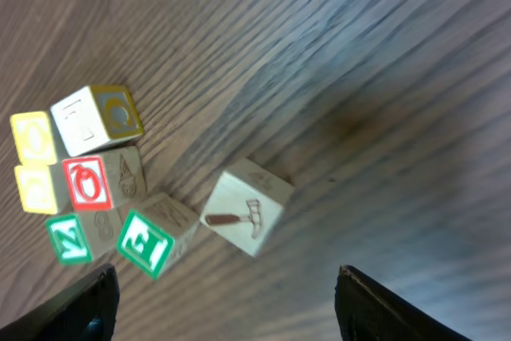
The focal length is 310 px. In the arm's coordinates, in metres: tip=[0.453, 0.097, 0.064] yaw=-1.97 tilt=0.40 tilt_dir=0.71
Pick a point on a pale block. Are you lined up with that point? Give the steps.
Pale block: pixel (241, 213)
Where the gripper would land: (259, 227)
Error right in the image ≈ -0.009 m
Error up in the image ≈ 0.005 m
Image right, in the arm's axes = (cos(yaw), sin(yaw)) = (cos(-1.97), sin(-1.97)) = (-0.389, -0.921)
Image up, in the arm's axes = (-sin(yaw), cos(yaw)) = (0.921, -0.389)
Move = error right × image right + error up × image up = -0.009 × (-0.389, -0.921) + 0.005 × (0.921, -0.389) = (0.008, 0.006) m
Goal = tip + move = (0.453, 0.097) + (0.008, 0.006) = (0.461, 0.103) m
Length of the move = √(0.008² + 0.006²) = 0.010 m
Lined up (within 0.02 m)? 0.010 < 0.02, so yes
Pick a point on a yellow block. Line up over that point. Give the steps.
Yellow block: pixel (31, 124)
Where the gripper would land: (259, 227)
Error right in the image ≈ -0.133 m
Error up in the image ≈ 0.037 m
Image right, in the arm's axes = (cos(yaw), sin(yaw)) = (cos(-1.97), sin(-1.97)) = (-0.389, -0.921)
Image up, in the arm's axes = (-sin(yaw), cos(yaw)) = (0.921, -0.389)
Move = error right × image right + error up × image up = -0.133 × (-0.389, -0.921) + 0.037 × (0.921, -0.389) = (0.086, 0.108) m
Goal = tip + move = (0.453, 0.097) + (0.086, 0.108) = (0.539, 0.205) m
Length of the move = √(0.086² + 0.108²) = 0.138 m
Lined up before the move (within 0.02 m)? 0.138 ≥ 0.02, so no
